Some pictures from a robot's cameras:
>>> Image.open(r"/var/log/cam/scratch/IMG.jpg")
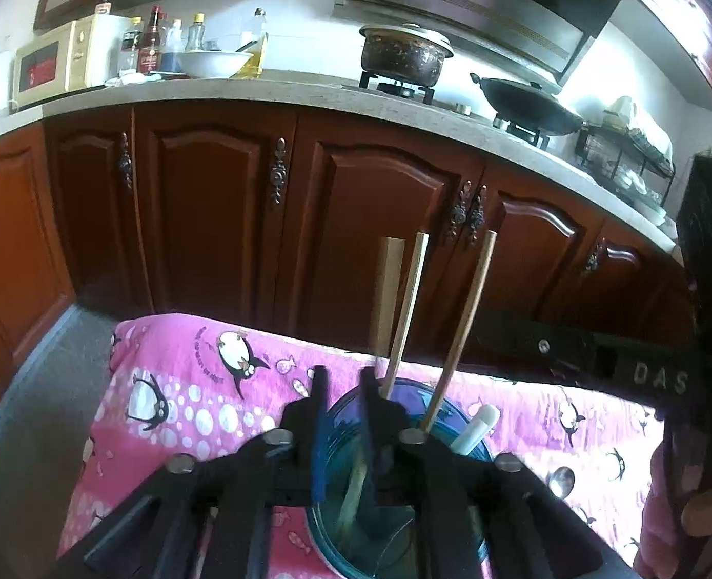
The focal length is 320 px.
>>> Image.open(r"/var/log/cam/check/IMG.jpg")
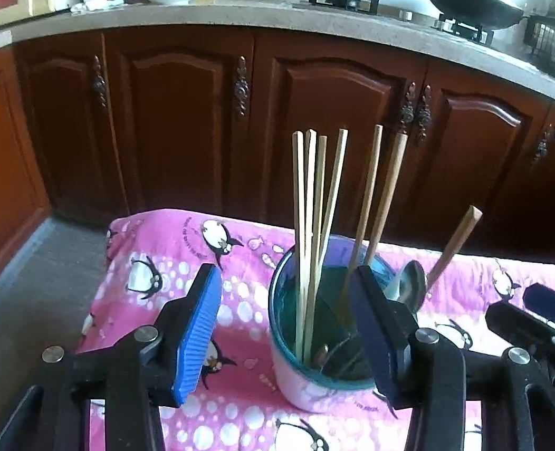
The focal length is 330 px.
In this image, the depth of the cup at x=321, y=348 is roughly 26.5 cm.
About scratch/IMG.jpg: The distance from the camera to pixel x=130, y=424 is 21.5 cm.
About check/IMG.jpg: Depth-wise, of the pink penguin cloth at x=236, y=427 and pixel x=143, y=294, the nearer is the pink penguin cloth at x=236, y=427.
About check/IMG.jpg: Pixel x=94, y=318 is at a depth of 35.1 cm.
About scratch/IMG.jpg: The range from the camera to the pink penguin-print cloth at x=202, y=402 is 24.7 cm.
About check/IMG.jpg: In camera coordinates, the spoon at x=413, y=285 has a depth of 23.5 cm.
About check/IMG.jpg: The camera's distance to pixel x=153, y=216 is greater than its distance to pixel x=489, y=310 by 25.9 cm.
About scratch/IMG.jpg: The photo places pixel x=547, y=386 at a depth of 32.1 cm.
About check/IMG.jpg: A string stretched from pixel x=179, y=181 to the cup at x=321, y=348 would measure 76.0 cm.
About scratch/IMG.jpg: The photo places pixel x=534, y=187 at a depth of 61.6 cm.
